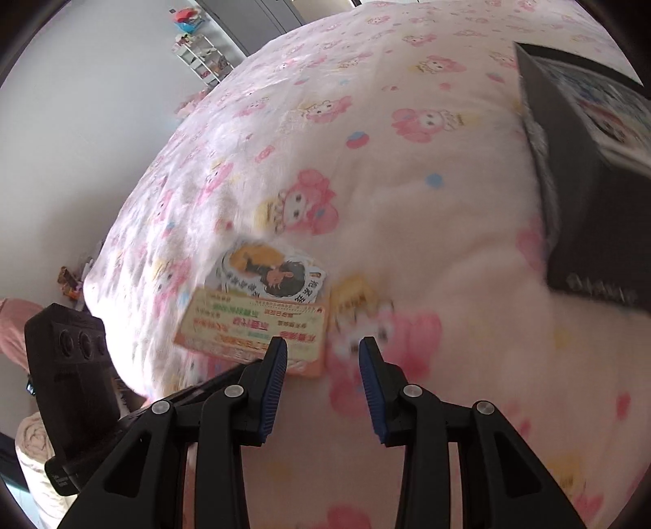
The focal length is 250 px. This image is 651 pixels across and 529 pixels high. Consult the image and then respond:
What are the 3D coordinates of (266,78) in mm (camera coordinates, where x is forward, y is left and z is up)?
(549, 163, 584)

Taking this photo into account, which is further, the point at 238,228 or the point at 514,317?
the point at 238,228

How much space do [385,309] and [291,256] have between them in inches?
3.79

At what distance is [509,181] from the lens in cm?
15.7

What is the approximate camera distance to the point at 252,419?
6.2 cm

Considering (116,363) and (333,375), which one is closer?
(333,375)

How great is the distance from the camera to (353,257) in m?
0.19

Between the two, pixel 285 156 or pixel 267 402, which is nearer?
pixel 267 402

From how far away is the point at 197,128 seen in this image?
0.60 metres

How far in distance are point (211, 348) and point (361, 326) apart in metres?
0.10

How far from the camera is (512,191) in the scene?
0.15 meters

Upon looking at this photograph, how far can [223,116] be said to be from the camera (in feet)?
1.62

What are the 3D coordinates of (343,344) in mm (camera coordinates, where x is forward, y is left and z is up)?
(164, -14, -44)

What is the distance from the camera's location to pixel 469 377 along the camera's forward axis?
11.9cm

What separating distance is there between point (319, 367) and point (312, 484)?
86mm

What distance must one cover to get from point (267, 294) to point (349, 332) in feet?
0.21

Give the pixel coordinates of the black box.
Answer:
[589,171]

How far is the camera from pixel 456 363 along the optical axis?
0.13 metres
